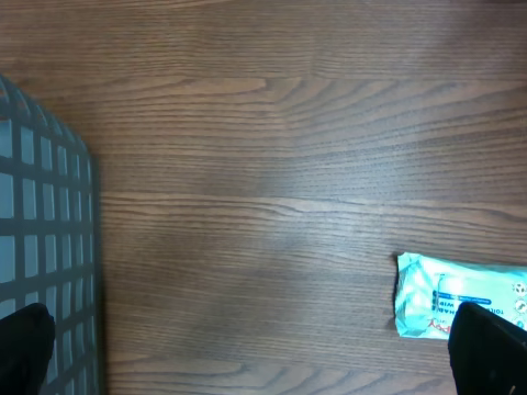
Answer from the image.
Question: Would a move to the left bring the gripper in line with the packet at pixel column 440, row 283? Reply YES or NO.
Answer: NO

Question: In gripper-forward terms, how far away is the packet at pixel column 440, row 283 from the tips?
Answer: 17.7 cm

